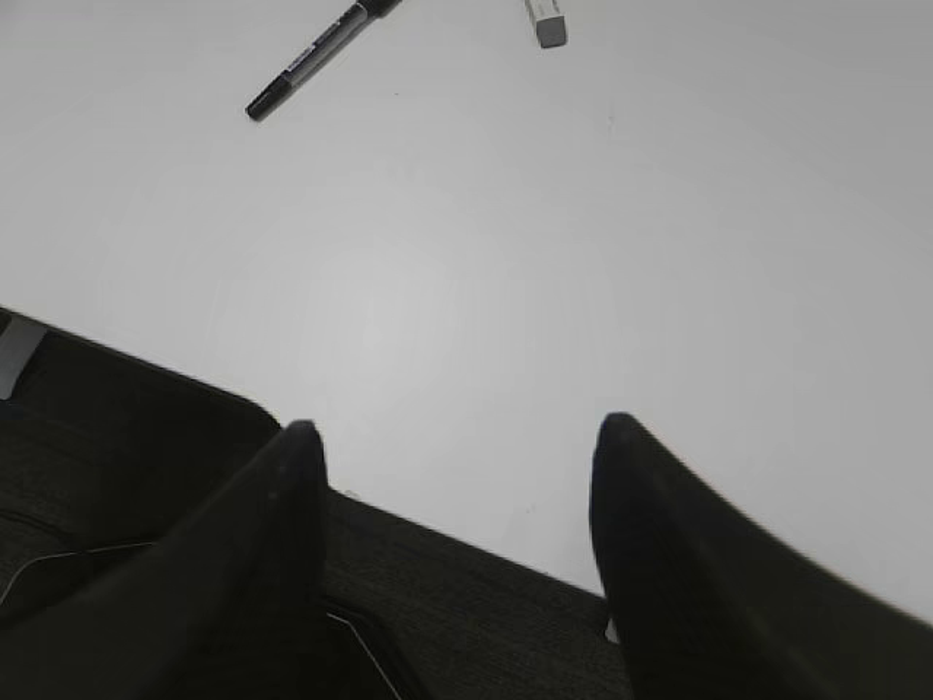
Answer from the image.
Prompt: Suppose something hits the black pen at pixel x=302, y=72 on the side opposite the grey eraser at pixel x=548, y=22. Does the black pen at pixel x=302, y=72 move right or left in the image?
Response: Right.

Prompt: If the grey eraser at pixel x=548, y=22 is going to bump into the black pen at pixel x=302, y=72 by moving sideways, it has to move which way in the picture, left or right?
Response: Left.

